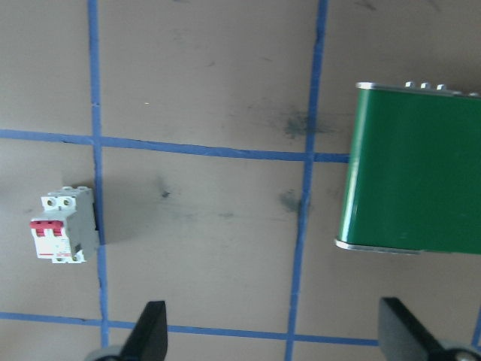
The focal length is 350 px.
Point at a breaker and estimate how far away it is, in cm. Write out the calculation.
Pixel: (65, 236)
Edges: (59, 190), (68, 262)
Size in pixels = sqrt((68 - 59)^2 + (262 - 190)^2) = 73 px
True size: about 7.9 cm
Distance = focal length * true size / size in pixels = 350 * 7.9 / 73 = 37.9 cm
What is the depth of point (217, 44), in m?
0.373
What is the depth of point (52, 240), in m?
0.353
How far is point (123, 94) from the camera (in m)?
0.387
